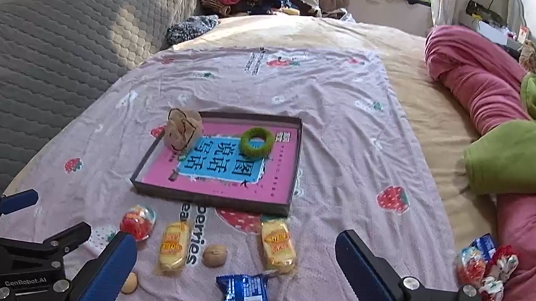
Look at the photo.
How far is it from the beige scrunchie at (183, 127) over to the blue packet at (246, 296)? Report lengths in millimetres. 376
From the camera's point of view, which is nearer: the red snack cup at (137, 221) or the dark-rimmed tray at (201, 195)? red snack cup
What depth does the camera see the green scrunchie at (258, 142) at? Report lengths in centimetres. 50.6
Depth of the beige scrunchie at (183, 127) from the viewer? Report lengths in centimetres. 52.1
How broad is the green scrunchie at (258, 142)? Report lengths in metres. 0.067
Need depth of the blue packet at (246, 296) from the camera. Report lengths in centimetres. 26.5
